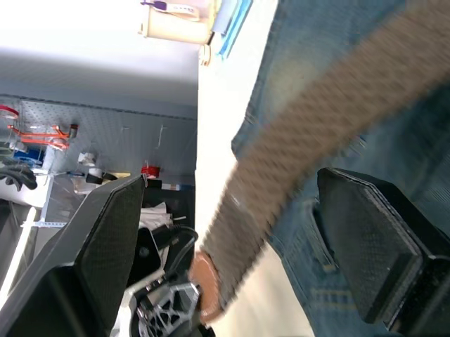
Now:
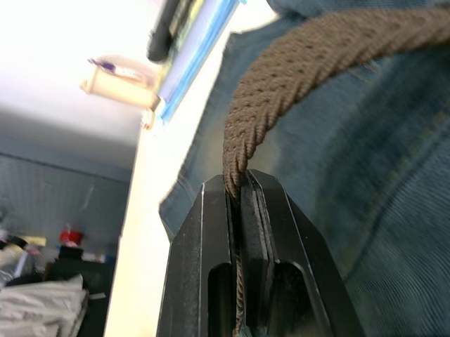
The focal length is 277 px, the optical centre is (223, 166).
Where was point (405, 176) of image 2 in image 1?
out of view
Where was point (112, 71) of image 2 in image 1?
[164, 9]
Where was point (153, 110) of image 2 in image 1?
[209, 45]
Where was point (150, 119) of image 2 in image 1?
[208, 54]
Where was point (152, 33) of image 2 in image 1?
out of view
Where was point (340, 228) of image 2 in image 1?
[408, 161]
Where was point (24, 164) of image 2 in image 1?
[103, 112]
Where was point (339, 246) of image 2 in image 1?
[406, 177]
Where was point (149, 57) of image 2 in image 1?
out of view
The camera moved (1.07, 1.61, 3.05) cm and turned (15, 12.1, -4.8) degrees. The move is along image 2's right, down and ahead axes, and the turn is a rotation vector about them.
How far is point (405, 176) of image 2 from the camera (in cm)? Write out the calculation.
Match in image 1: out of view, so can't triangulate
Estimated depth ≈ 11.4 cm
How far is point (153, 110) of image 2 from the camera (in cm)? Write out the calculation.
Match in image 1: (209, 45)
Lens distortion: small
With the camera's turn undone = (209, 45) rotated by (-15, -12.1, 4.8) degrees = (159, 119)
Parallax in y = 119 - 110 = 9 px, too small to triangulate
Estimated depth ≈ 75.2 cm
